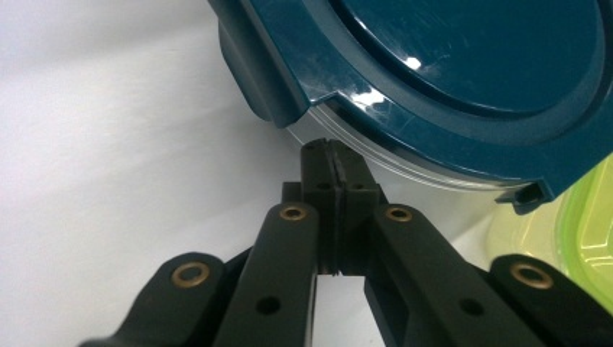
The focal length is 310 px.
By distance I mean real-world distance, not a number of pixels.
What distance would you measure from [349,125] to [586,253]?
0.178 meters

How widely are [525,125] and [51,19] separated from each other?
181 mm

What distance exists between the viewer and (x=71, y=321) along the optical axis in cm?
10.5

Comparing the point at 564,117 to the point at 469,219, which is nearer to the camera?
the point at 564,117

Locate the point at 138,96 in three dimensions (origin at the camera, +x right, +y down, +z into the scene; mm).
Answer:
(-70, -32, 129)

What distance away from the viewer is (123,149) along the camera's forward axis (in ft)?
0.401

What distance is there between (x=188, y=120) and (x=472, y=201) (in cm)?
14.5

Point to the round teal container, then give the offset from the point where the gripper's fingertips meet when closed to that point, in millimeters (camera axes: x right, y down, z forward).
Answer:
(463, 80), offset (40, -22, -18)

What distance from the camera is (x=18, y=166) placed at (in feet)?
0.366

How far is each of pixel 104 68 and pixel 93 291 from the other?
87mm

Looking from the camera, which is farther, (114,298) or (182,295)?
(114,298)

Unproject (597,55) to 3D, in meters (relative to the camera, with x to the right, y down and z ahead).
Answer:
(0.103, -0.042, 0.110)

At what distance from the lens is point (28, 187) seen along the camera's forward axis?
0.111 metres

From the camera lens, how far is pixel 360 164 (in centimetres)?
9.5

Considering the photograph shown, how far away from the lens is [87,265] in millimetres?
110

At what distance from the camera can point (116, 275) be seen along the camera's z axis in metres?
0.111

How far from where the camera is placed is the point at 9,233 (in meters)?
0.106

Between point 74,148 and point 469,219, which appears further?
point 469,219
